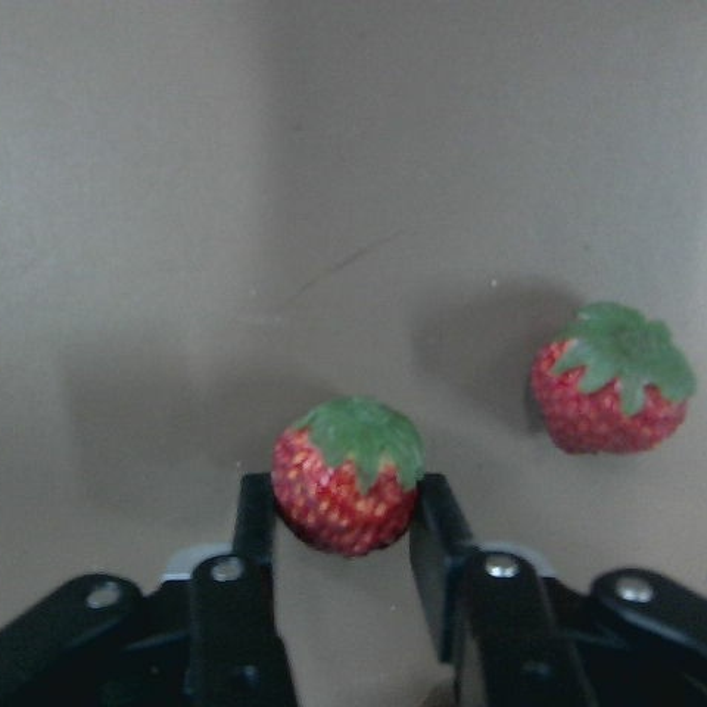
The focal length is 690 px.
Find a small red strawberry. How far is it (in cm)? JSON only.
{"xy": [348, 467], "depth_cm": 13.7}
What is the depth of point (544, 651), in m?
0.084
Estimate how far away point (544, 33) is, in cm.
13.7
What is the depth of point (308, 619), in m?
0.177
